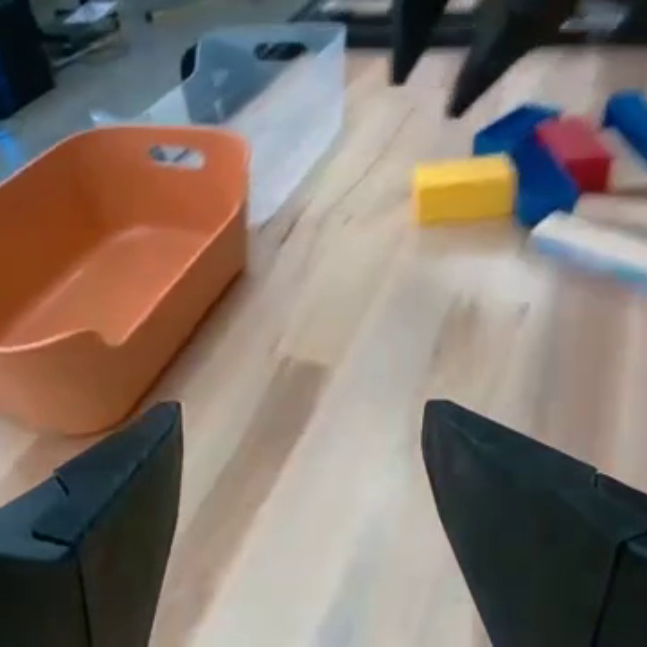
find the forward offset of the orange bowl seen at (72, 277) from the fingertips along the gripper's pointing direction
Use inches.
11.7 in.
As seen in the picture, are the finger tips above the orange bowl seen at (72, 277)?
No.
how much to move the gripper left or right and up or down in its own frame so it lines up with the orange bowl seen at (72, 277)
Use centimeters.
Left by 13.4 cm, then down by 5.0 cm.
